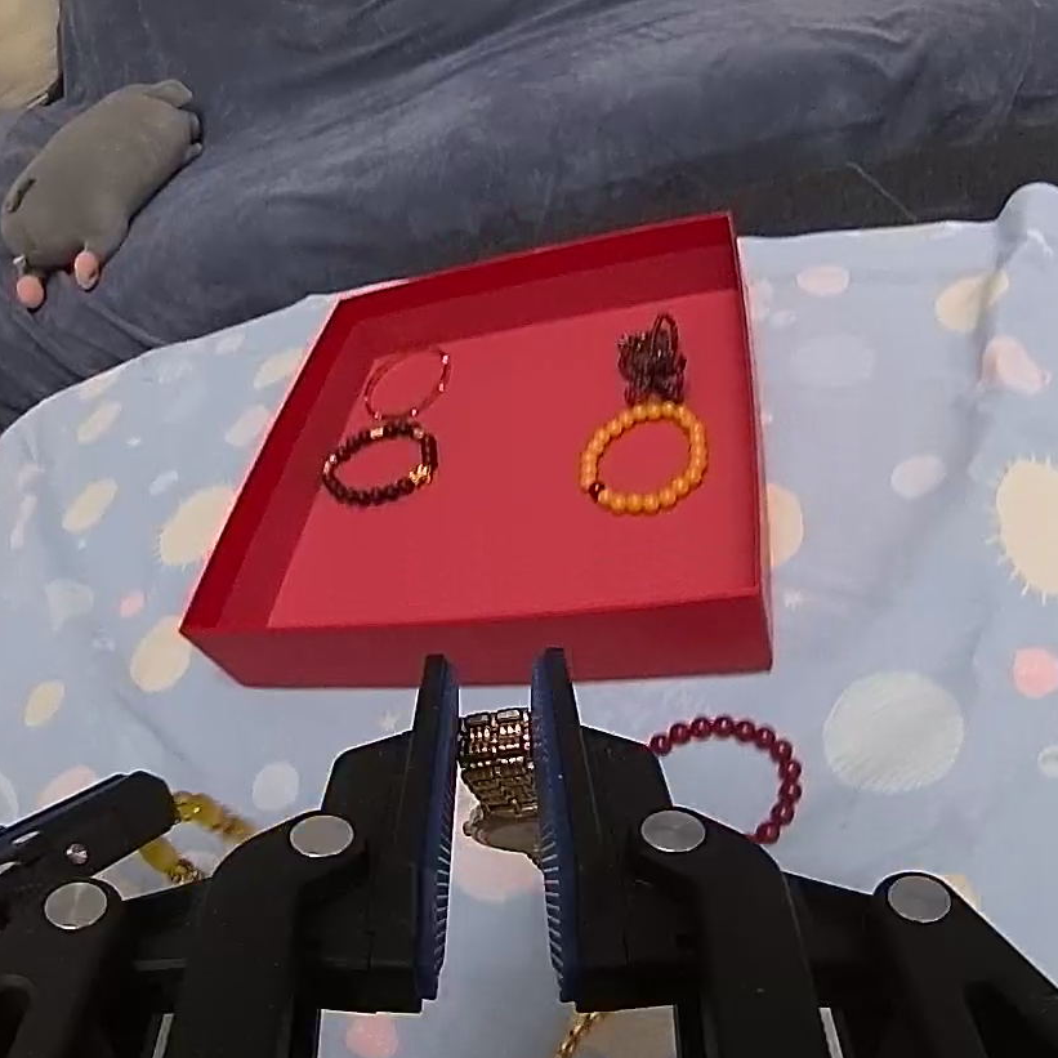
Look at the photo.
**distance from camera to the red tray?**
277 millimeters.

**check: width of the red tray < 500 millimeters? Reply YES or NO.**
YES.

**How far off is the gold watch at x=498, y=758 from the red tray at x=491, y=642?**
162 millimeters.

**Depth reading at the gold watch?**
116 millimeters.

